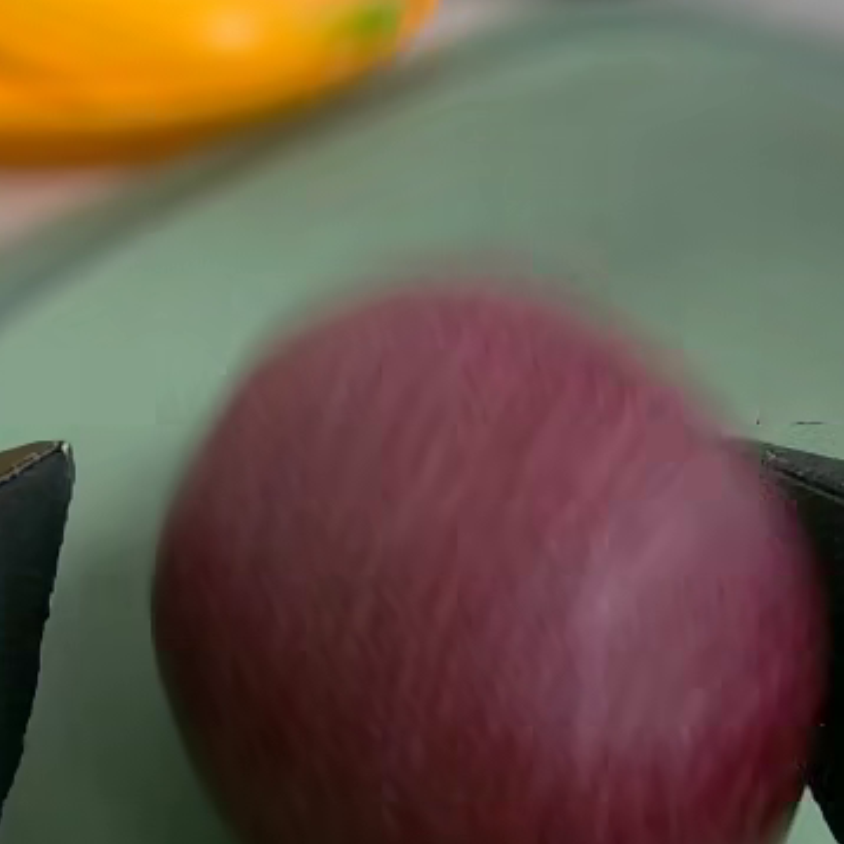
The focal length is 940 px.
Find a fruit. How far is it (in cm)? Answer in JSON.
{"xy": [491, 621], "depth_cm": 6.3}
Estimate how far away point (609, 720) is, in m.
0.062
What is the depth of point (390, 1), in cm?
23.5
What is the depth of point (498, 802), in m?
0.062
